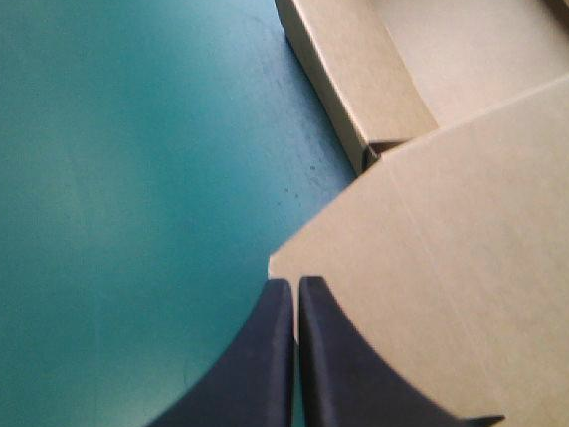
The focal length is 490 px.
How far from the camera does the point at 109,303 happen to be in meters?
0.416

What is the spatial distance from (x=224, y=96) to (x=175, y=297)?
18.6 centimetres

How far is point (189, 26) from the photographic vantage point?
48.0cm

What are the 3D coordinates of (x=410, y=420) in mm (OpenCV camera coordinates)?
(16, 26, 65)

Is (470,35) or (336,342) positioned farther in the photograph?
(470,35)

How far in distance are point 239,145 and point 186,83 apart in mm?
86

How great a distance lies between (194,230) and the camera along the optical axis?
423 mm

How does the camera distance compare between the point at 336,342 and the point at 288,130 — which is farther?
the point at 288,130

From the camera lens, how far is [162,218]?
0.431 m

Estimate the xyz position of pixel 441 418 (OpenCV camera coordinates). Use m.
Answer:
(0.020, 0.026, 0.065)

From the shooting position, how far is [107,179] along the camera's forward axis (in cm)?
44.8

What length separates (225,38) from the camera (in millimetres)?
471

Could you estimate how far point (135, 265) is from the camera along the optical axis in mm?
422

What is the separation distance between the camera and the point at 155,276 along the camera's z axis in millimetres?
417

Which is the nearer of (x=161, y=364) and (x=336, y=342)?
(x=336, y=342)

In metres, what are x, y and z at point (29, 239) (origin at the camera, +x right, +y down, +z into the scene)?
(-0.225, 0.022, 0.443)

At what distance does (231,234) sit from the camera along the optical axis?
41.8 cm

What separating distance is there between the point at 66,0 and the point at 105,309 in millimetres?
326

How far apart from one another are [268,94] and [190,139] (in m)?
0.083

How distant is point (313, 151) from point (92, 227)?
8.09 inches

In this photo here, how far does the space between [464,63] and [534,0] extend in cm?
8.6
